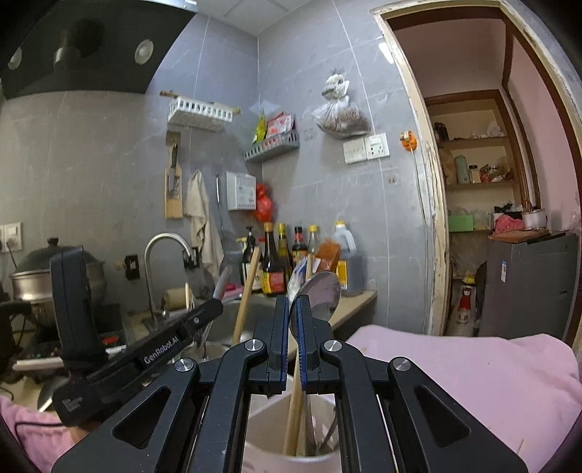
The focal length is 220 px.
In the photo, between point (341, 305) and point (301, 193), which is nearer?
point (341, 305)

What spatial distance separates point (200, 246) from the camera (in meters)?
0.79

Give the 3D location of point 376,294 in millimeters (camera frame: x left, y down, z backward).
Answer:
(-311, 181, -740)

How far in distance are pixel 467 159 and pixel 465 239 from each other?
2.305 feet

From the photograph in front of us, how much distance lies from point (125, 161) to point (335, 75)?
846 millimetres

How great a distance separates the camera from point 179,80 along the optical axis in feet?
2.33

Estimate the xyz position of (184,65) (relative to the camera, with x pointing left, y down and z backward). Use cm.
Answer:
(48.5, -82.9, -71.3)

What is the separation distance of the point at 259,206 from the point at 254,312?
0.46 m

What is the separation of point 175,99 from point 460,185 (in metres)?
2.02

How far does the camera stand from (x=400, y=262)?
2.232 ft

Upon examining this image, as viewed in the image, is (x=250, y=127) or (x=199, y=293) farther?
(x=250, y=127)

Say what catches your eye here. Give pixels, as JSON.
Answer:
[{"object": "smooth white plastic holder", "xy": [266, 429]}, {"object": "steel ladle", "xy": [322, 291]}]

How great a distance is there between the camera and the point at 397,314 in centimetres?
69.2

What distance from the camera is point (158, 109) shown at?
0.66 m

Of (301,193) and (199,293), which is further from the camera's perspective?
(301,193)

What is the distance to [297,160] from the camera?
36.44 inches

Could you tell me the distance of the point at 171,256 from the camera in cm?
74.5

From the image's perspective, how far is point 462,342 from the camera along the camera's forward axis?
11.46 inches
